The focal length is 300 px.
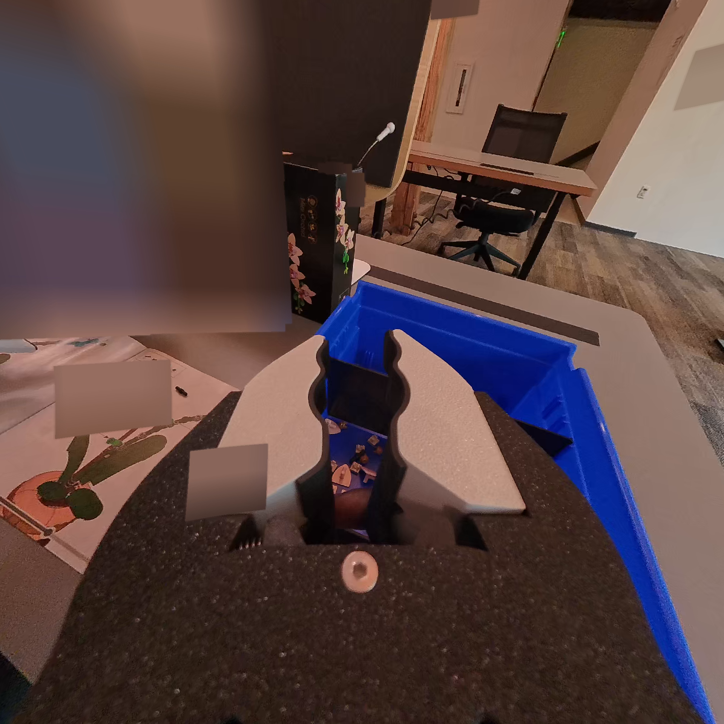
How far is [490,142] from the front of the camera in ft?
7.004

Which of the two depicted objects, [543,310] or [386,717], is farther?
[543,310]

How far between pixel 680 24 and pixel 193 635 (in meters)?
5.507

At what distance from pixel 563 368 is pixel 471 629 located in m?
0.287

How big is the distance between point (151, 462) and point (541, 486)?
0.973 feet

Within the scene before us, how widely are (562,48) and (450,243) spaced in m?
4.655

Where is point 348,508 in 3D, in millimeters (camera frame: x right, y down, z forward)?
(-10, 111, 230)

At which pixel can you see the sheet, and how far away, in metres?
[39,442], 0.259 metres

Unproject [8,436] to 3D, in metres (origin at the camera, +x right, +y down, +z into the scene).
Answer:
(-0.303, 0.064, 0.261)

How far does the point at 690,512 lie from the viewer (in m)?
0.280

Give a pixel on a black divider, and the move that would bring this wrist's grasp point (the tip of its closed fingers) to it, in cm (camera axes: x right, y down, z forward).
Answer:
(358, 384), offset (-0.2, 2.9, 11.6)

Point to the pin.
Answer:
(181,391)

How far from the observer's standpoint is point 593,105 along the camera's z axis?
176.99 inches

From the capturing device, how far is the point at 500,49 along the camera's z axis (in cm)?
431.3

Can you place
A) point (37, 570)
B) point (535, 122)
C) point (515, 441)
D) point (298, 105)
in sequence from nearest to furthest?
point (515, 441) → point (37, 570) → point (298, 105) → point (535, 122)

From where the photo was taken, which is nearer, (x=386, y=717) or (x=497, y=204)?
(x=386, y=717)

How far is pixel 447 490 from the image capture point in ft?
0.215

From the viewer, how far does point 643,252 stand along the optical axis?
328.2 cm

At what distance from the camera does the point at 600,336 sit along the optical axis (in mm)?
503

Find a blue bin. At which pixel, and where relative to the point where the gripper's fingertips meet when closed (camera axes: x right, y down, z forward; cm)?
[470, 325], offset (10.6, -2.5, 15.1)

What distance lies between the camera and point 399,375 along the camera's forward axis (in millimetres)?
100
